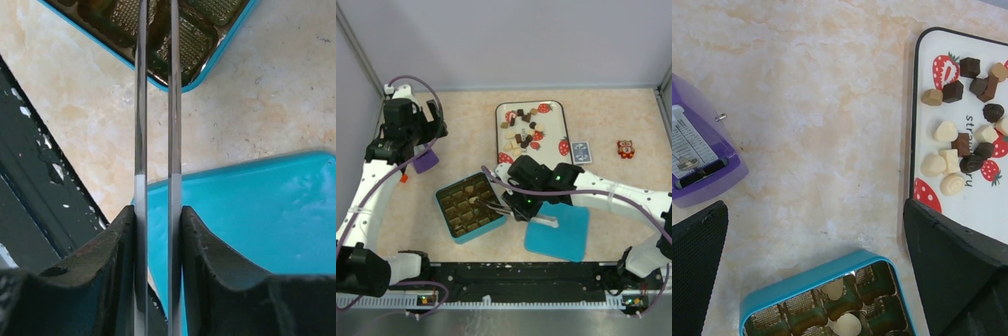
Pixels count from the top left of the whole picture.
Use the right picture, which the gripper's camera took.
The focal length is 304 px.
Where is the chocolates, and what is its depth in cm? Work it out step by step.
Position in the image: (965, 139)
Opposite edges: (959, 133), (961, 157)
Span in the image = √((961 − 959)² + (157 − 133)²) = 24 px
True span ≈ 3.4 cm
Distance from the camera = focal length × true span ÷ span in the image = 304 × 3.4 ÷ 24 = 43.1 cm
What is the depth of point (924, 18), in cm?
46.2
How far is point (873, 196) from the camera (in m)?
0.41
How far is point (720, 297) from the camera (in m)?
0.35
